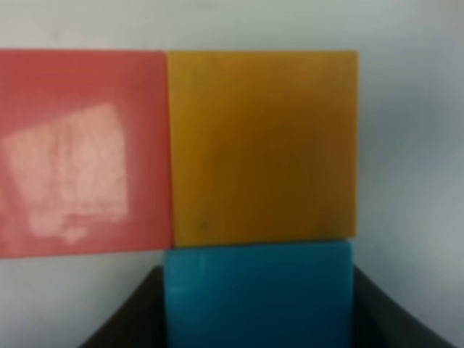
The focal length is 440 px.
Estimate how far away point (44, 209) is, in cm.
9.6
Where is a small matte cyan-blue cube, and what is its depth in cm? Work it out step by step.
Pixel: (257, 293)
Opposite edges: (164, 294), (352, 294)
Size in the image = 352 − 164 = 188 px
Real size ≈ 4.4 cm
Depth = focal length × real size / size in the image = 440 × 4.4 / 188 = 10.3 cm
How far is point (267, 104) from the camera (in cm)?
9.7
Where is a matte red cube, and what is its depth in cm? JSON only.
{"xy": [83, 152], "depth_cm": 9.6}
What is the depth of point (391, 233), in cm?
14.0
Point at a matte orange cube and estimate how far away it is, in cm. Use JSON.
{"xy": [262, 148], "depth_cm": 9.8}
